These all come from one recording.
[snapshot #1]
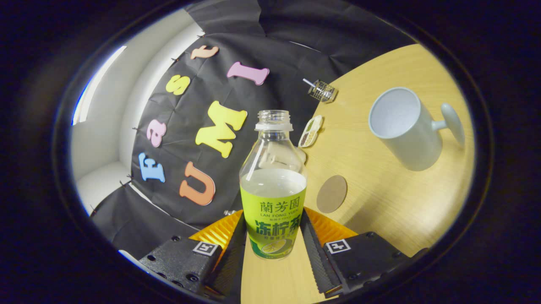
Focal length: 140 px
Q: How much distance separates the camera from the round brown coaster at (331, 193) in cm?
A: 29.9
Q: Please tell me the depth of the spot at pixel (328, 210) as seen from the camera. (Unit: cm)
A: 26.8
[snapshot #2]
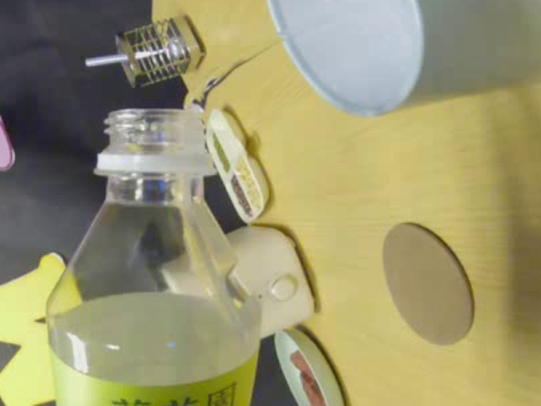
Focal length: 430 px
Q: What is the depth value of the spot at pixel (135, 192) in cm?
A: 10.0
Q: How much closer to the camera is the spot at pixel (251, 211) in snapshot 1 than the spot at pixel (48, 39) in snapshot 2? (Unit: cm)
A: 65.4
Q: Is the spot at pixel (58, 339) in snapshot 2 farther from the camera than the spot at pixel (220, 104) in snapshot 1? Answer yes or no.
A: No
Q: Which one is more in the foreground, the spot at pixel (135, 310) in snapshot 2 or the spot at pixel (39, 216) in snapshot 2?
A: spot at pixel (135, 310) in snapshot 2
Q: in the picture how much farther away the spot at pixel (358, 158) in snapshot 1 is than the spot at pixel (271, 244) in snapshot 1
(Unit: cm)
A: 16.1
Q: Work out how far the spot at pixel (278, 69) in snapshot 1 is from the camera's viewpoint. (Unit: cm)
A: 73.1
